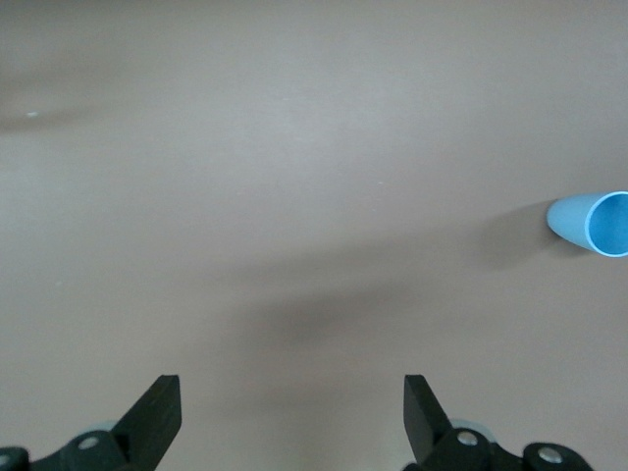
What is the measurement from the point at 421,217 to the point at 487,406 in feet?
1.06

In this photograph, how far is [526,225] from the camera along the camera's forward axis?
55.0 cm

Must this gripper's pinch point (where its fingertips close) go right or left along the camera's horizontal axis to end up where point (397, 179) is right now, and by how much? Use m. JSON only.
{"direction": "right", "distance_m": 0.125}

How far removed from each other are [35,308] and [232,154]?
1.274ft

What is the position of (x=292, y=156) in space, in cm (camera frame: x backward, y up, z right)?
(-53.8, 11.8, -3.4)

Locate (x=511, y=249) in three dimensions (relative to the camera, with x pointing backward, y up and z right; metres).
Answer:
(-0.556, -0.015, 0.286)

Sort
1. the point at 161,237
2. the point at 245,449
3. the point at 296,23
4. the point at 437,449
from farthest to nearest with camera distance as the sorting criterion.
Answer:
the point at 245,449
the point at 161,237
the point at 296,23
the point at 437,449

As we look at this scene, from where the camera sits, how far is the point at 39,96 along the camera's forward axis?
529mm

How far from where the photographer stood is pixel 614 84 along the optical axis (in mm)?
518

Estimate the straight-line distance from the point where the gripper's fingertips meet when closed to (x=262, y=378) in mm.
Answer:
463

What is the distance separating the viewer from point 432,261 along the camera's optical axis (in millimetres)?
560

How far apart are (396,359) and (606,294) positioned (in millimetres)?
329

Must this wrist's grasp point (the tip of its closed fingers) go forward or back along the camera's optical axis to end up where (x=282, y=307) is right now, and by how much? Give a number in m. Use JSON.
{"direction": "forward", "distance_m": 0.410}

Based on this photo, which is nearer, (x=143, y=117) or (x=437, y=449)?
(x=437, y=449)

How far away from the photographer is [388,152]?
536 millimetres

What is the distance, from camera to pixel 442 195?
0.55m

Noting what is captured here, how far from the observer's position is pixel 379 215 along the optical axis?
55.0 cm

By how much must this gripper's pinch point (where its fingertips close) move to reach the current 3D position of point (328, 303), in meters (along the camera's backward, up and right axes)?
(-0.408, -0.034, 0.027)

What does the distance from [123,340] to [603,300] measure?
0.74m

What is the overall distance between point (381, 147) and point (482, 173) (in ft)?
0.49

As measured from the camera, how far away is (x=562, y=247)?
0.56 metres

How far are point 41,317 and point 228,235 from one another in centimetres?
32.2

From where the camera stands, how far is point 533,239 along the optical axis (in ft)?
1.82

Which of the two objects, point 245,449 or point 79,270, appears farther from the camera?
point 245,449

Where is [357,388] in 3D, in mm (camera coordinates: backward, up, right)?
(-594, -232, 64)

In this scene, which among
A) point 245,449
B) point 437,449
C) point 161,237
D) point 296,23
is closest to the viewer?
point 437,449

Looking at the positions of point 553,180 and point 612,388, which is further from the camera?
point 612,388
